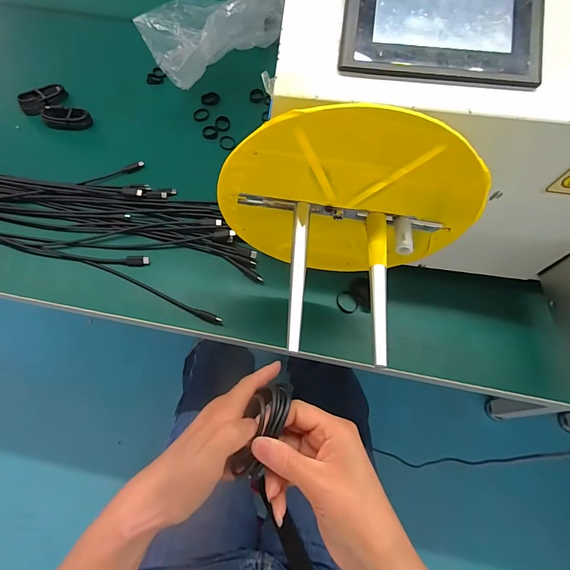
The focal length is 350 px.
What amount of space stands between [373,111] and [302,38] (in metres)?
0.10

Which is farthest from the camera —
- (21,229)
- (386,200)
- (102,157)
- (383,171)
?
(102,157)

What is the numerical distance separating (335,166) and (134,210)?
1.020 ft

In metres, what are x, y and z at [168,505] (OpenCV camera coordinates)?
(-0.079, 0.142, 0.247)

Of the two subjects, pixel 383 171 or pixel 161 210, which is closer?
pixel 383 171

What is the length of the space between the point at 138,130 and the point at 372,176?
0.45 m

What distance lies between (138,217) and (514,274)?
0.48 m

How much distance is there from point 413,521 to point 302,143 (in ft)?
5.64

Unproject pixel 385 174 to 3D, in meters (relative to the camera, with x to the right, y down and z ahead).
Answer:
(0.069, -0.080, 0.250)

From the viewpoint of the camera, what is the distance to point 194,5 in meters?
0.58

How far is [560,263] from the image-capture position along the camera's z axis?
418 mm

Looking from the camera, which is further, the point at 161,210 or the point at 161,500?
the point at 161,210

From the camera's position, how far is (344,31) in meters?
0.25

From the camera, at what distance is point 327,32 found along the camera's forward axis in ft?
0.82

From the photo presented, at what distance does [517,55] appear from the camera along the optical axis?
252 mm

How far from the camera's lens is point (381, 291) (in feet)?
0.87

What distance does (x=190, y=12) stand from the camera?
584 mm

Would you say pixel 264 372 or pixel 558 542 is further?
pixel 558 542

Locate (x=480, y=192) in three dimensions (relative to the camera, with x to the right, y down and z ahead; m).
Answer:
(0.133, -0.067, 0.258)

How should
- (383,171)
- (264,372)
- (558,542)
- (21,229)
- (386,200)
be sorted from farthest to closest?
(558,542)
(21,229)
(264,372)
(386,200)
(383,171)

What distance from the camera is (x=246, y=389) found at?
306 mm

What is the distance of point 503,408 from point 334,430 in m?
0.99

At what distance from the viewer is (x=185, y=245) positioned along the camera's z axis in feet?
1.44
